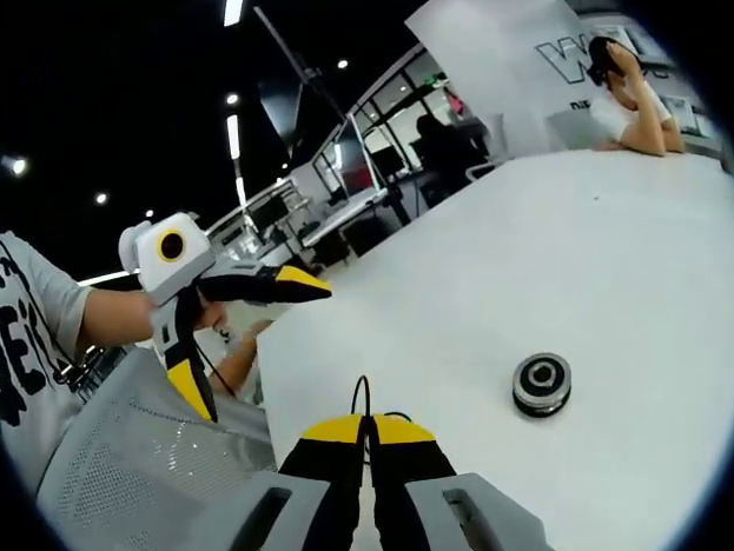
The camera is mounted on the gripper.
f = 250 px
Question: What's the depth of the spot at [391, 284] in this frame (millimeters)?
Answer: It's about 401 mm away.

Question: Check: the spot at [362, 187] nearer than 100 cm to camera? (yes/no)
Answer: Yes

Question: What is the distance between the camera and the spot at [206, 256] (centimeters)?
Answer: That's 20.5 cm.

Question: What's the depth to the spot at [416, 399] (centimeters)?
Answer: The camera is 18.4 cm from the spot at [416, 399].

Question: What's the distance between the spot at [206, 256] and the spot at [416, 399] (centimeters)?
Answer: ~23.1 cm

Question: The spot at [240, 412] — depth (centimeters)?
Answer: Its depth is about 24.5 cm.

